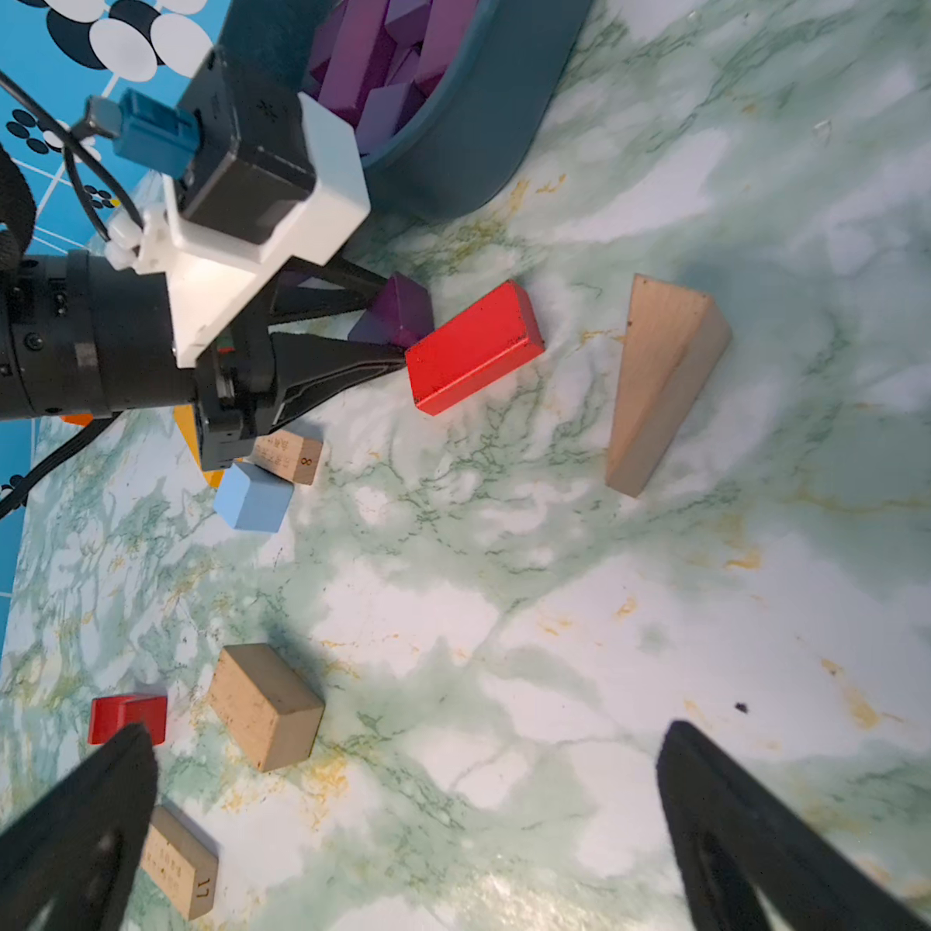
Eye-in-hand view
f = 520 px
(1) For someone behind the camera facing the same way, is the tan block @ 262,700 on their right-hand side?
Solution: no
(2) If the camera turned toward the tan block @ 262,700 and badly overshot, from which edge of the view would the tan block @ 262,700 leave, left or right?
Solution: right
